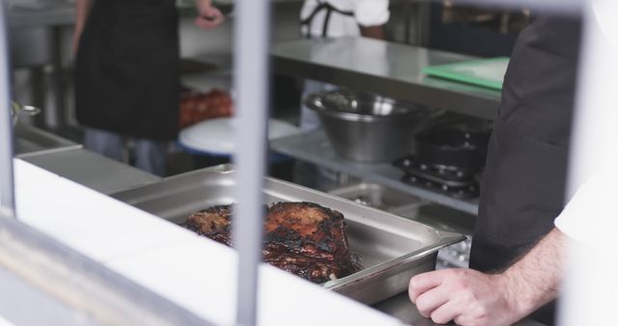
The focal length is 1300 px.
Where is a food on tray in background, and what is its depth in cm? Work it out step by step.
Position in the image: (291, 238)
Endpoints: (188, 217), (356, 256)
Apparent size = sqrt((356 - 188)^2 + (256 - 217)^2) = 172 px
True size: about 25.4 cm
Distance = focal length * true size / apparent size = 1300 * 25.4 / 172 = 192.0 cm
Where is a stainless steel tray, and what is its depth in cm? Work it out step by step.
Position in the image: (367, 229)
Endpoints: (115, 194), (434, 260)
Apparent size = sqrt((434 - 115)^2 + (260 - 194)^2) = 326 px
True size: about 49.8 cm
Distance = focal length * true size / apparent size = 1300 * 49.8 / 326 = 198.6 cm
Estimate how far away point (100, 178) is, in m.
2.329
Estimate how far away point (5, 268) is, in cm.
171.8
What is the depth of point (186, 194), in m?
2.113
